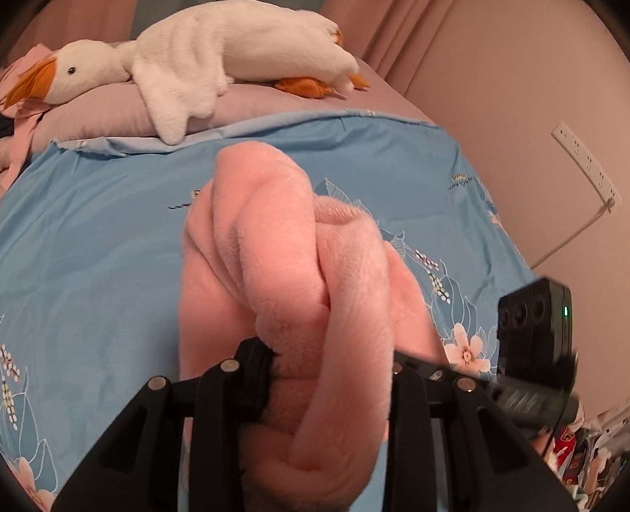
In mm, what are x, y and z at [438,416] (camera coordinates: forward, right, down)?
(66, 44, 57)

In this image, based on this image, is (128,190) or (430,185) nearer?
(128,190)

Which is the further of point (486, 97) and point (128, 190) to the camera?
point (486, 97)

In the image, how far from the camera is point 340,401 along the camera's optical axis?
0.067 m

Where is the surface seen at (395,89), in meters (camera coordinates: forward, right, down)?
(1.159, 0.478, -0.989)

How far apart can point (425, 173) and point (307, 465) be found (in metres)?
0.577

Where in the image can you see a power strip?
(587,164)

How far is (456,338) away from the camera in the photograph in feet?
0.957

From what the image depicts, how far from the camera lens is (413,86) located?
113.5cm

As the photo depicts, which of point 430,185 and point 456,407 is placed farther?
point 430,185

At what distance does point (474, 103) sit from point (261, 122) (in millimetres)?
1143

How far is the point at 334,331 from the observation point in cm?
7.8

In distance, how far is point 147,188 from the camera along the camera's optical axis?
0.258m

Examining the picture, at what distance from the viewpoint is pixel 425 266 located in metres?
0.349

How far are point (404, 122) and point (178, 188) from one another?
527 mm

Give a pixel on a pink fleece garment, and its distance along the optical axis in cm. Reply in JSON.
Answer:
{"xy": [286, 269], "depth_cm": 8.7}

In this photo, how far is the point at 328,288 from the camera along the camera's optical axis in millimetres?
89

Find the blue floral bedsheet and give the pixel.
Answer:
[93,244]

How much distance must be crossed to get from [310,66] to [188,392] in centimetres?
54.1

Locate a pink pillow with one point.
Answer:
[113,112]

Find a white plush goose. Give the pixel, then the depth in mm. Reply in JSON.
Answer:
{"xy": [202, 62], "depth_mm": 272}

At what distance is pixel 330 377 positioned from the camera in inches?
2.80
